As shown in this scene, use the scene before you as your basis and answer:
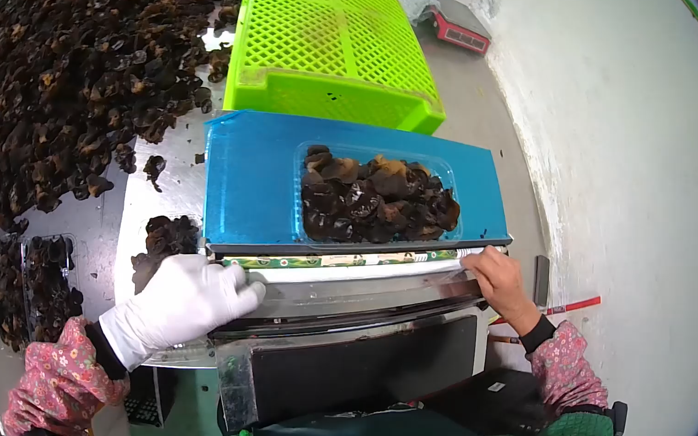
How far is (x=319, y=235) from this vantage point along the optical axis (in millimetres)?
318

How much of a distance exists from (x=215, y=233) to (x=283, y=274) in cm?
8.9

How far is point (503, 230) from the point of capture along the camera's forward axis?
0.467m

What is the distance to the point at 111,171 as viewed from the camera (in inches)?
14.74

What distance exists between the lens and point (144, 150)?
41.2 cm

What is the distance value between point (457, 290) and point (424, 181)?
0.200 m

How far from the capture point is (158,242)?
0.363 metres

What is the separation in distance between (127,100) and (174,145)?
14.5 centimetres

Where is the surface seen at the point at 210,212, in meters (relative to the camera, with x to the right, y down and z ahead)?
(-0.154, -0.007, 0.290)

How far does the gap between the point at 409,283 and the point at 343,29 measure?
17.98 inches

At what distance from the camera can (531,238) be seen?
80.3 centimetres

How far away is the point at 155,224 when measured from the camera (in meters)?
0.376

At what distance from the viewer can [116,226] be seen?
1.180 ft

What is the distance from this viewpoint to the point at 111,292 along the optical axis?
1.092 ft

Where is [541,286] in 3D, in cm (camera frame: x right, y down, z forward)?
(63.4, 22.0, 74.8)

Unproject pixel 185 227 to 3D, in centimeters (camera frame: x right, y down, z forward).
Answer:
(-25.1, 1.5, 38.4)

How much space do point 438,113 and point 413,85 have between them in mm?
69

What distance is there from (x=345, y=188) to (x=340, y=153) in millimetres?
52
